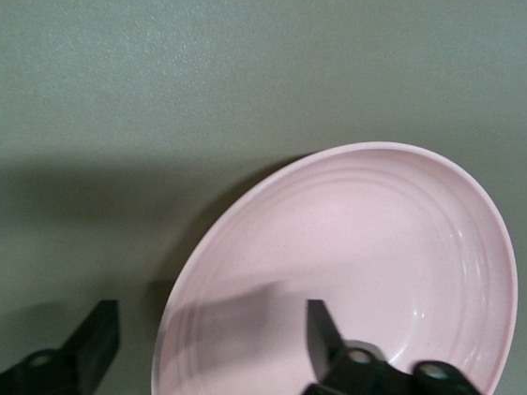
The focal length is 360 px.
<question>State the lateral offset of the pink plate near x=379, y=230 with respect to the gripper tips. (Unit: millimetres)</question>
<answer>I'd say 87 millimeters to the right.</answer>
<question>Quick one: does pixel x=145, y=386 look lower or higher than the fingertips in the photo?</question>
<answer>In the photo, pixel x=145, y=386 appears lower than the fingertips.</answer>
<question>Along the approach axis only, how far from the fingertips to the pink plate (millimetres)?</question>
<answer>31 millimeters along the approach axis.</answer>
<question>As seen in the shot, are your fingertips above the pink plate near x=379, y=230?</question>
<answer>No.</answer>
